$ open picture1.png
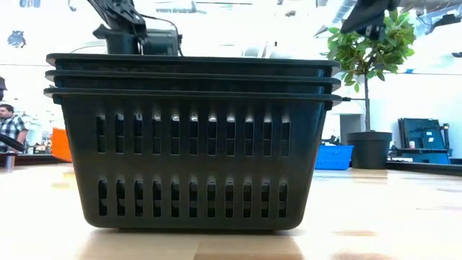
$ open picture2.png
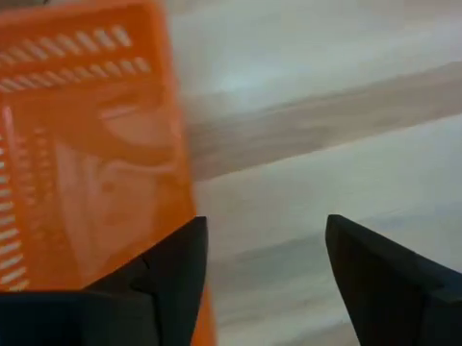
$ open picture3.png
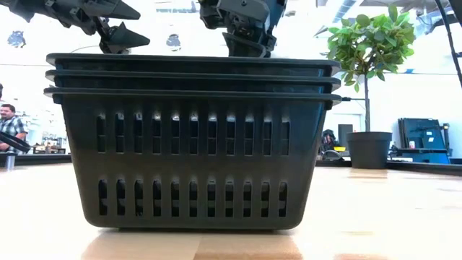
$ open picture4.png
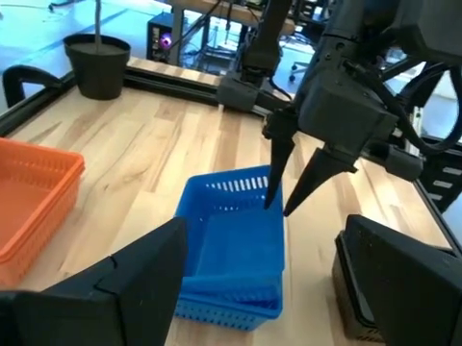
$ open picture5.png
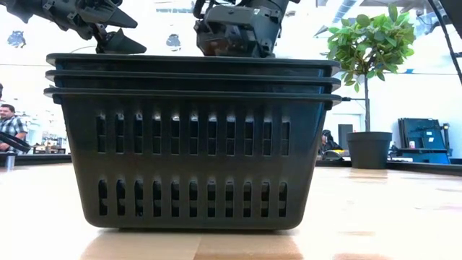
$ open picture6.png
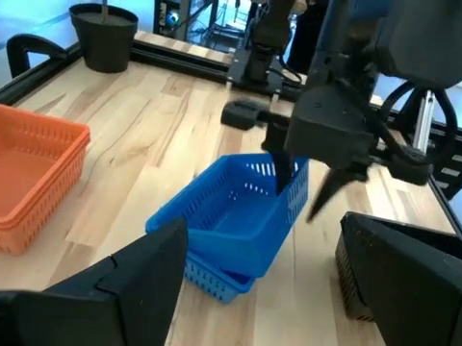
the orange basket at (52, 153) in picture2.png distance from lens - 17 cm
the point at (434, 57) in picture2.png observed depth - 17 cm
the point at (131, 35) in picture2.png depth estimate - 13 cm
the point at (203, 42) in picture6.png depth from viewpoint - 290 cm
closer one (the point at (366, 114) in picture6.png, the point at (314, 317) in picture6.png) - the point at (366, 114) in picture6.png
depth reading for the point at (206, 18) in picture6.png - 308 cm
